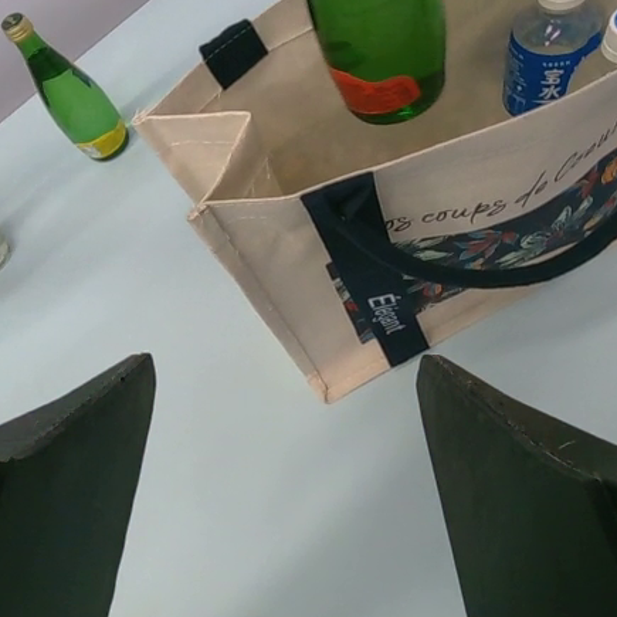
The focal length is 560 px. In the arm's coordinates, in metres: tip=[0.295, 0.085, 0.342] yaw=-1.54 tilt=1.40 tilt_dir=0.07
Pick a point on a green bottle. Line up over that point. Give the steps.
Green bottle: pixel (376, 7)
Spot straight below the gripper: (388, 520)
Offset right in the image ≈ 0.036 m (as if seen from straight overhead; perspective puts the point's pixel left of the landing spot)
Offset up in the image ≈ 0.194 m
Image right, in the arm's axes = (cos(yaw), sin(yaw)) = (cos(-1.54), sin(-1.54)) = (0.031, -1.000)
Image up, in the arm's axes = (-sin(yaw), cos(yaw)) = (1.000, 0.031)
Move = offset right · image right + offset up · image up = 0.036 · (0.031, -1.000) + 0.194 · (1.000, 0.031) = (0.195, -0.030) m
New position = tip + move = (0.295, 0.085) + (0.195, -0.030) = (0.490, 0.055) m
Length of the move = √(0.195² + (-0.030)²) = 0.197 m
Already lined up (within 0.02 m)? 0.197 ≥ 0.02, so no
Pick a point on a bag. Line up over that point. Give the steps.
Bag: pixel (370, 240)
Spot straight below the gripper: (388, 520)
Offset right in the image ≈ 0.019 m (as if seen from straight overhead; perspective puts the point's pixel left of the landing spot)
Offset up in the image ≈ 0.114 m
Image right, in the arm's axes = (cos(yaw), sin(yaw)) = (cos(-1.54), sin(-1.54)) = (0.031, -1.000)
Image up, in the arm's axes = (-sin(yaw), cos(yaw)) = (1.000, 0.031)
Move = offset right · image right + offset up · image up = 0.019 · (0.031, -1.000) + 0.114 · (1.000, 0.031) = (0.115, -0.015) m
New position = tip + move = (0.295, 0.085) + (0.115, -0.015) = (0.410, 0.070) m
Length of the move = √(0.115² + (-0.015)²) = 0.116 m
Already lined up (within 0.02 m)? 0.116 ≥ 0.02, so no
